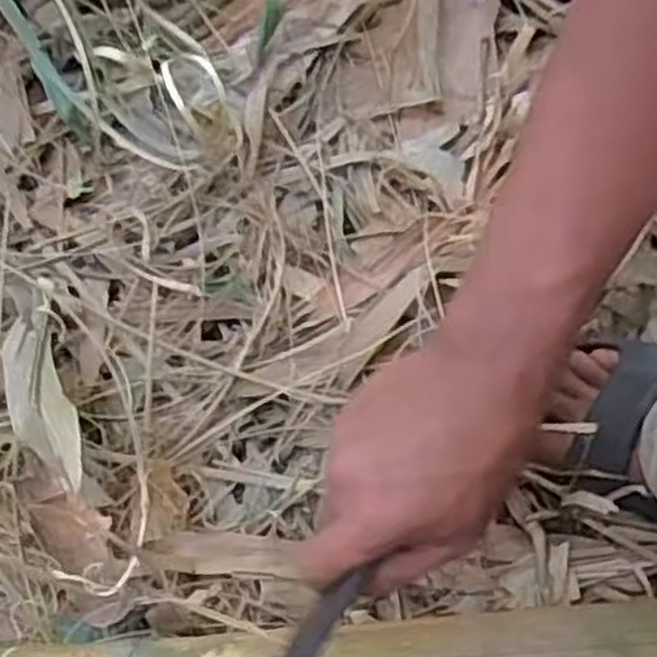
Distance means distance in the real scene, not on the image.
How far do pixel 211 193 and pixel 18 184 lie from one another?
13.0cm

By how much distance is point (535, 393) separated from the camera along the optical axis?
379 mm

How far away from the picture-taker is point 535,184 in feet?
1.27

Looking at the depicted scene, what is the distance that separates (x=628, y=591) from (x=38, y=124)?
48.3cm

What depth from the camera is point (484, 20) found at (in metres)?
0.67

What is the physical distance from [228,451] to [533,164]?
0.861 ft

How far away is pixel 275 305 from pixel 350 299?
47 millimetres

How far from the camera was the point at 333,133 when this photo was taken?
63.1 centimetres

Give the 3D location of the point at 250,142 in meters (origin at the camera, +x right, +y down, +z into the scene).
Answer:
(-0.051, -0.115, 0.608)

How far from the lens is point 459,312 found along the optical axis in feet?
1.33

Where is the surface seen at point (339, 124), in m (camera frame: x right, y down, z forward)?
(0.006, -0.131, 0.636)

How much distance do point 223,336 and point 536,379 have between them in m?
0.27

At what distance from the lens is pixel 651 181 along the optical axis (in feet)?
1.25

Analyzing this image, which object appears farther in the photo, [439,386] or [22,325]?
[22,325]

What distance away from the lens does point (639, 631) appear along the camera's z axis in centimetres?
42.8

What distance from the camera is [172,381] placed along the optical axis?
1.833 feet

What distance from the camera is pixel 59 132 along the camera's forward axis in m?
0.63

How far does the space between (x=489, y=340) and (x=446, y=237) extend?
0.17 m

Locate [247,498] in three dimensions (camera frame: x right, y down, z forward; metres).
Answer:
(-0.050, 0.104, 0.538)
